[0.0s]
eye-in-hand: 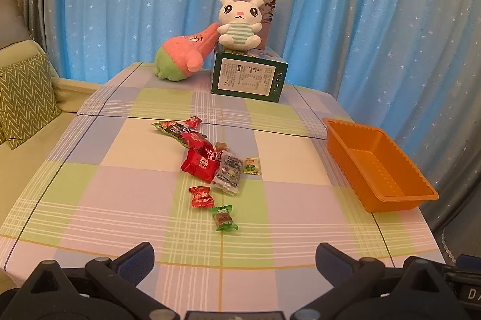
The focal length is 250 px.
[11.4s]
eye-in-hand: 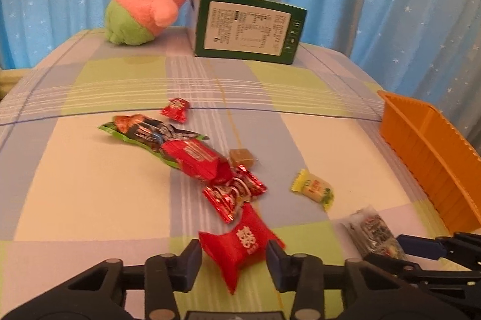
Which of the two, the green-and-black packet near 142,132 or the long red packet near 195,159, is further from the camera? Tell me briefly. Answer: Looks like the green-and-black packet.
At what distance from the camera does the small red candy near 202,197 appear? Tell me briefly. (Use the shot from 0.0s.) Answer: I'd say 0.368 m.
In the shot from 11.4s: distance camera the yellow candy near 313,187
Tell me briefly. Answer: 0.238 m.
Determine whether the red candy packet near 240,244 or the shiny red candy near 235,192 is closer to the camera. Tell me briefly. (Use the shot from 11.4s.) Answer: The nearer one is the red candy packet.
